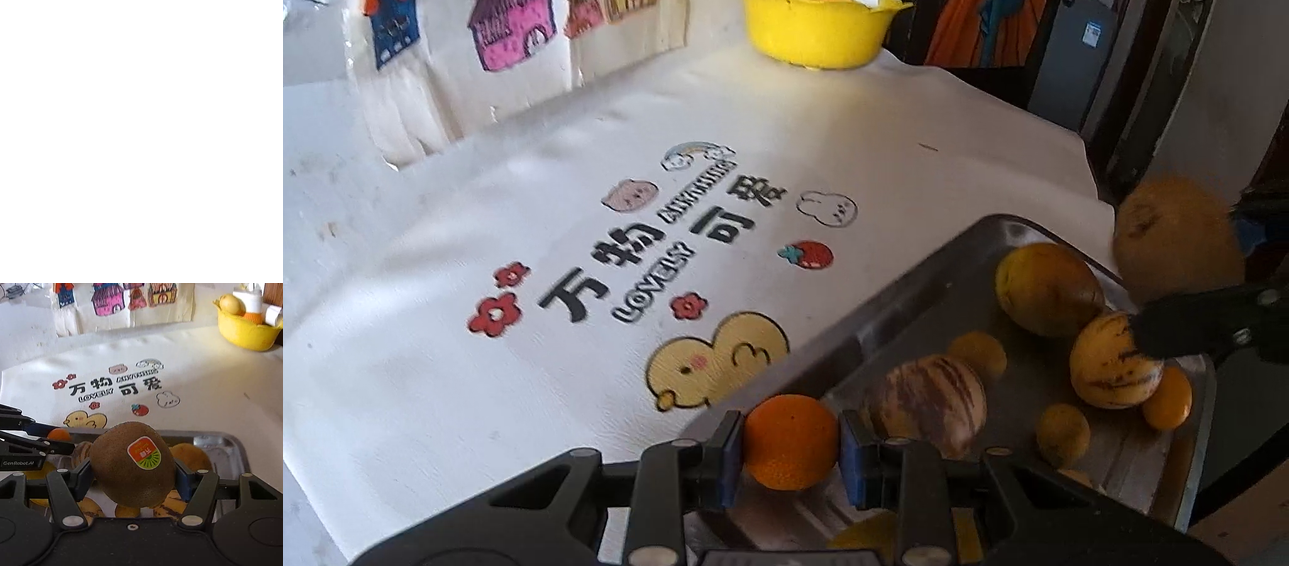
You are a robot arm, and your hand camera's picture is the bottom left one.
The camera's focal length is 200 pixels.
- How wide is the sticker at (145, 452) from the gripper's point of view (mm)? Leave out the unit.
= 15
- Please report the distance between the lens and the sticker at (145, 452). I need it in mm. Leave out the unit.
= 112
